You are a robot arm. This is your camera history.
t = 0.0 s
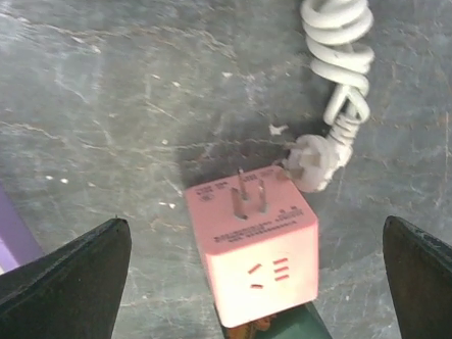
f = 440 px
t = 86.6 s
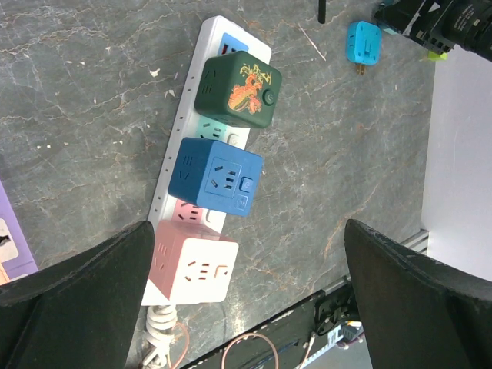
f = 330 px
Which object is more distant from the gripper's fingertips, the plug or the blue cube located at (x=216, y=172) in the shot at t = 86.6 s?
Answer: The plug.
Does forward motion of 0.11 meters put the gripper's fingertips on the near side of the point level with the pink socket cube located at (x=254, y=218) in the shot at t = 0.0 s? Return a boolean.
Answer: False
